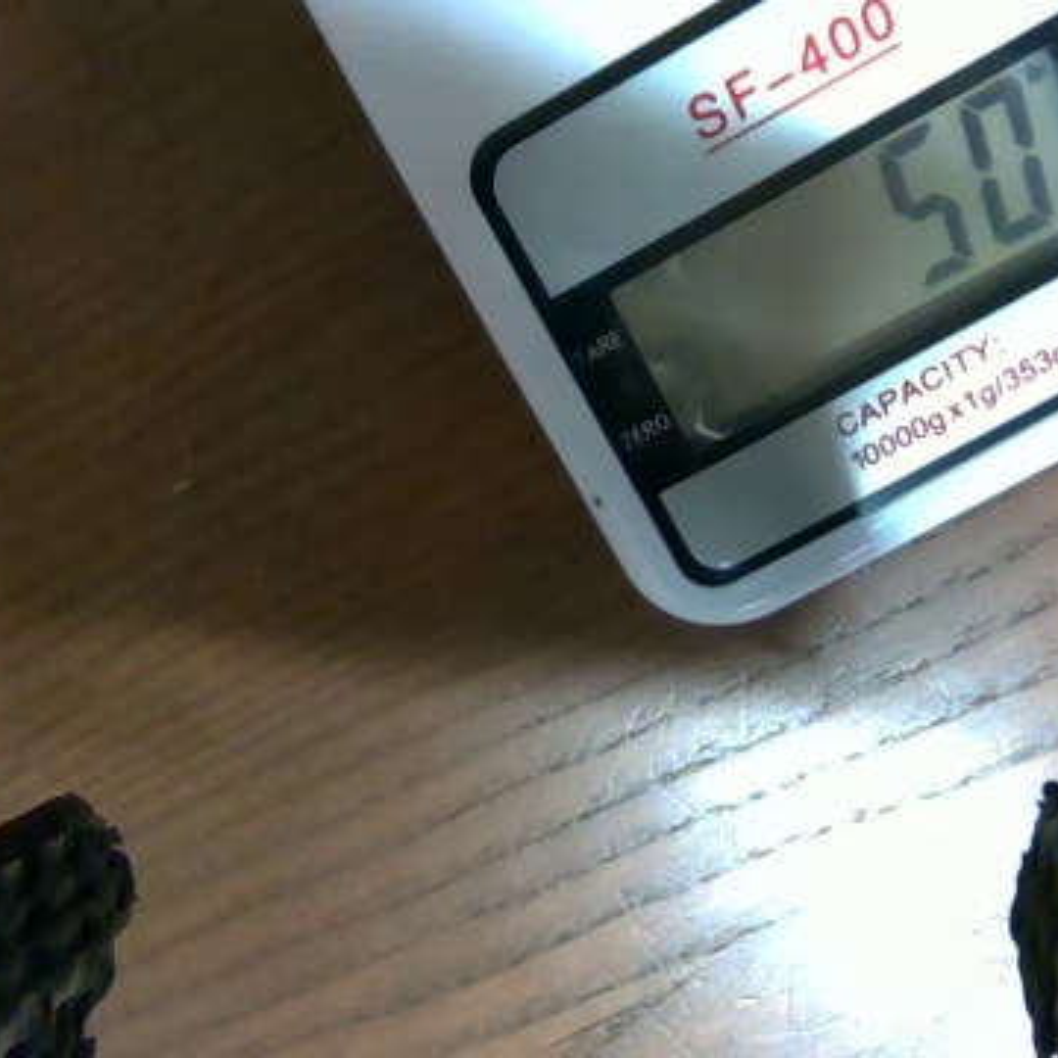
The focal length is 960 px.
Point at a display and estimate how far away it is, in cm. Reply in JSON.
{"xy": [968, 195], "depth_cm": 10.1}
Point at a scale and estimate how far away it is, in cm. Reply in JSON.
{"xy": [862, 239], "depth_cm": 10.2}
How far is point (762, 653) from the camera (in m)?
0.132
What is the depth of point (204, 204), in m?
0.120
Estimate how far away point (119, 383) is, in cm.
12.5
